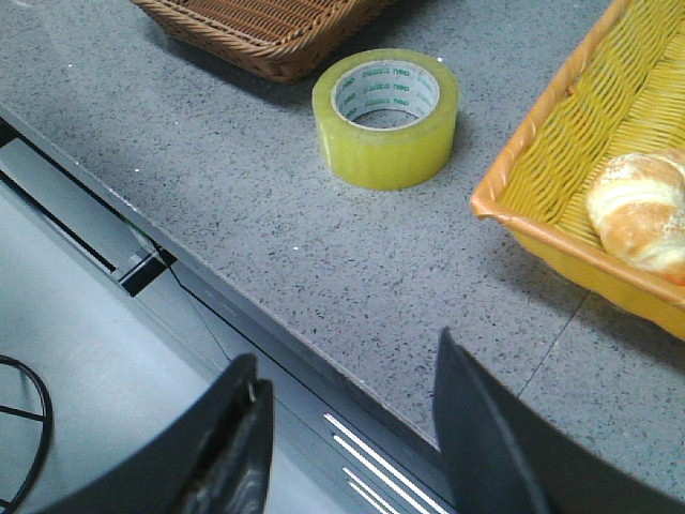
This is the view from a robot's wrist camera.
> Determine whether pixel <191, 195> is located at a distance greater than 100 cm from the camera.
No
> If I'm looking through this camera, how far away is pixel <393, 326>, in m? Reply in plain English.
From where the picture was taken, pixel <393, 326> is about 0.340 m away.
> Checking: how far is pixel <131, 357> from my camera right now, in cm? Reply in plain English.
From the viewpoint of this photo, pixel <131, 357> is 128.7 cm away.
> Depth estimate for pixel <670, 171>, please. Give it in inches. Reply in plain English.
The z-distance from the camera to pixel <670, 171> is 12.3 in.
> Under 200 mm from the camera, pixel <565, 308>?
No
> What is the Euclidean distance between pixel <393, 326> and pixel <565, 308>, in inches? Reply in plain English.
The estimated distance from pixel <565, 308> to pixel <393, 326> is 4.3 in.
